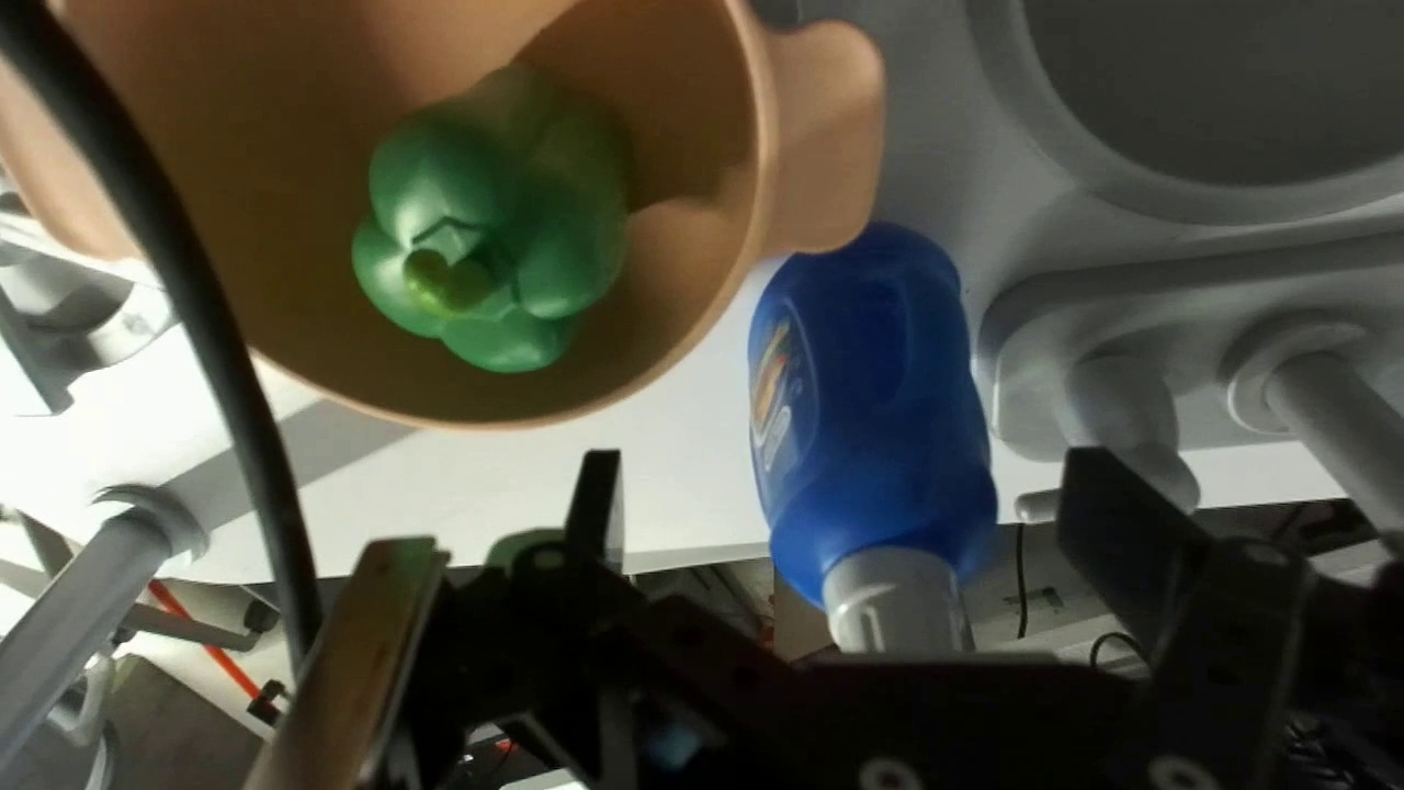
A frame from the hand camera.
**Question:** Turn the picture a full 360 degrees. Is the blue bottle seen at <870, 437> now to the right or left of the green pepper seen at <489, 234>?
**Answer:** Right

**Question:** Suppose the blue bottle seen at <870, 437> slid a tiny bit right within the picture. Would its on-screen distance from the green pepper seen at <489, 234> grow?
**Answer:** Yes

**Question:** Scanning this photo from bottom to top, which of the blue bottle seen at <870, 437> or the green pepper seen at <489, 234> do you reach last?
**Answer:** The green pepper

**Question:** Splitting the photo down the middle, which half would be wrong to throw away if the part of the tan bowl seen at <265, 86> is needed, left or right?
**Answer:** Left

